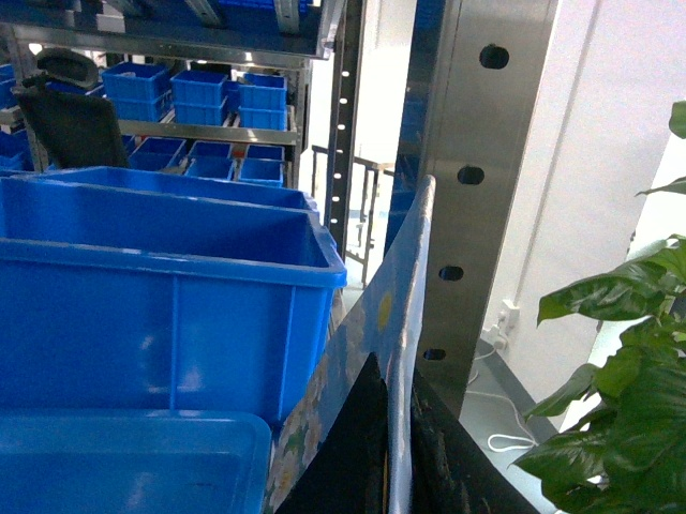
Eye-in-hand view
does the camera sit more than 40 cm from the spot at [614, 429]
yes

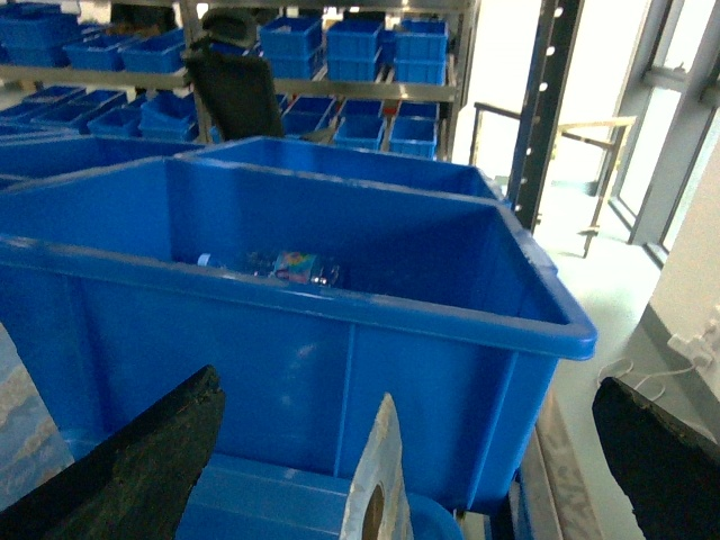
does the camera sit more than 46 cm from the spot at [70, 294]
no

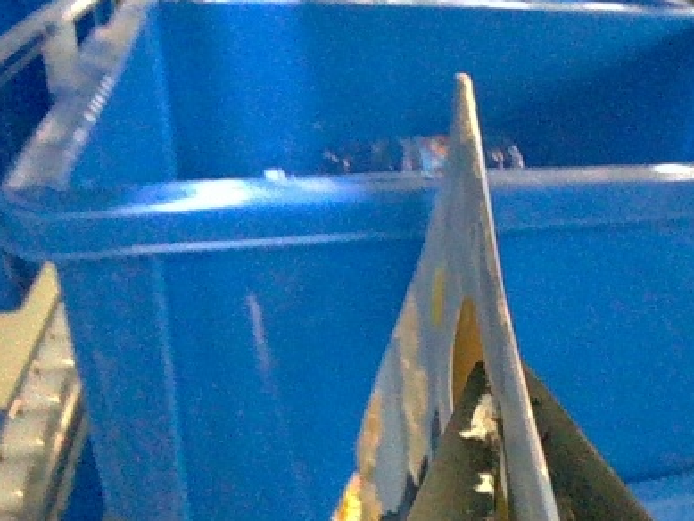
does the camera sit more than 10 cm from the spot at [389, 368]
yes

